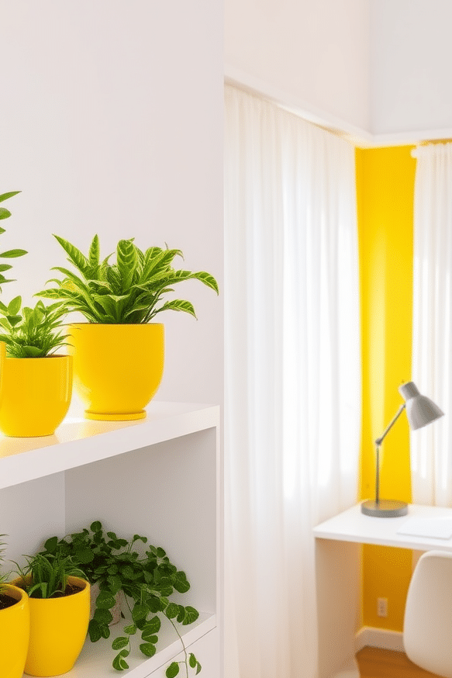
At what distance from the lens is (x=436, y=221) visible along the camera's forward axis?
12.9 feet

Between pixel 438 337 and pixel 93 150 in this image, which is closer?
pixel 93 150

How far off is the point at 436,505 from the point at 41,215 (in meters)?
2.84

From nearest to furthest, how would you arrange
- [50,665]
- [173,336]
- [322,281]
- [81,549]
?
[50,665] → [81,549] → [173,336] → [322,281]

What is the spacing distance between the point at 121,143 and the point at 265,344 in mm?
1403

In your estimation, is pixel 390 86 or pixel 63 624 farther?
pixel 390 86

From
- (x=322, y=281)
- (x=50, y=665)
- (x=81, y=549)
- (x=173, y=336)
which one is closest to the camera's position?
(x=50, y=665)

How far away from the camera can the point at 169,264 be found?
1.48 m

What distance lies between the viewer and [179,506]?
157cm

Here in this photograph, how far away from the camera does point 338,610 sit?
378 centimetres

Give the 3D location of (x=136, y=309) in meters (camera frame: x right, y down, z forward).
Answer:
(-0.14, -0.04, 1.43)

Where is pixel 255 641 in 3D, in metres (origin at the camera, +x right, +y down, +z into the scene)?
(0.10, 1.00, 2.97)

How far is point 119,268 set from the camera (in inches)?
56.8

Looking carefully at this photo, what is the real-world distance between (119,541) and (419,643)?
1.64 m

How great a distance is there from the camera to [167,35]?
1.91 meters

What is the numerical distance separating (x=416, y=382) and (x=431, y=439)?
0.85 feet

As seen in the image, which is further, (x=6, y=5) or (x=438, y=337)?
(x=438, y=337)

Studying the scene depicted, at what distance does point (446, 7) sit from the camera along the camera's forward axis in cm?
388

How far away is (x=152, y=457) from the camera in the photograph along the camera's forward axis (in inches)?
62.6

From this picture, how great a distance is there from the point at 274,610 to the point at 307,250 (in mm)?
1316

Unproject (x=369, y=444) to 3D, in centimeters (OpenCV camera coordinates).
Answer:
(66, 49, 420)

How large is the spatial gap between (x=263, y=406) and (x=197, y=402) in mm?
1073

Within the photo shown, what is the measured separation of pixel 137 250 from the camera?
1.45 m
